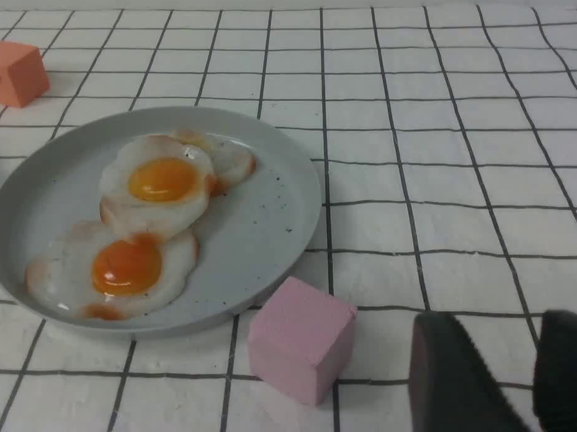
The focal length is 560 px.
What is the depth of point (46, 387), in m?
0.257
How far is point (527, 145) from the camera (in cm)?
37.7
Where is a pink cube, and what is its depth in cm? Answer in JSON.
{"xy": [302, 324], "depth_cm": 23.4}
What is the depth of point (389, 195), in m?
0.345
